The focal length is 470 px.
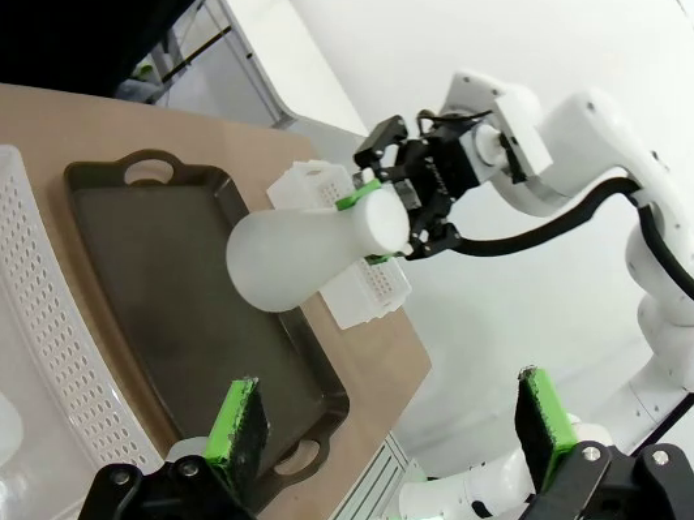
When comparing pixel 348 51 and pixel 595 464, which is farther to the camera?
pixel 348 51

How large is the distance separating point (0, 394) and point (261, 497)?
28.2 cm

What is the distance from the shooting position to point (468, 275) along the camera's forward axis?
1624 millimetres

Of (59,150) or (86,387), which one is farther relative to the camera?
(59,150)

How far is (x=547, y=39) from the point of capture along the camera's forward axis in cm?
133.3

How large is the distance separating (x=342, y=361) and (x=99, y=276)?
413 millimetres

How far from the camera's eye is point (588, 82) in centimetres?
132.0

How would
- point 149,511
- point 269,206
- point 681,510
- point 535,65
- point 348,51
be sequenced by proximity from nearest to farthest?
point 681,510 → point 149,511 → point 269,206 → point 535,65 → point 348,51

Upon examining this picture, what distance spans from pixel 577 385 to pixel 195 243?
1.517 m

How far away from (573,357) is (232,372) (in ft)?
4.681

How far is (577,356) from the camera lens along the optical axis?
5.070 feet

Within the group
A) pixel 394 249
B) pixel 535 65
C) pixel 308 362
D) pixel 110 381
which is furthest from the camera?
pixel 535 65

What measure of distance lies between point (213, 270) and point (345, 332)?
27.8cm

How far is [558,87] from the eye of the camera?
4.457 ft

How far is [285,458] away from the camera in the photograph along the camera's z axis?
1.654 ft

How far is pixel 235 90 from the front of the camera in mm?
1900

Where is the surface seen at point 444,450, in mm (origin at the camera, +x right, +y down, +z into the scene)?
(385, 773, 1783)

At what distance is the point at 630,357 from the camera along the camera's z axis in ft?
4.818

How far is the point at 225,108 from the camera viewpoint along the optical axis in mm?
1932

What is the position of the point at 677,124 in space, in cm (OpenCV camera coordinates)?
(108.1, -44.2, 123.9)

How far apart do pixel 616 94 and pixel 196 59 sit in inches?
68.18

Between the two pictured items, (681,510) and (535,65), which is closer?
(681,510)

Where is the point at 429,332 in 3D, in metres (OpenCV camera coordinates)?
(0.304, 0.271, 1.718)
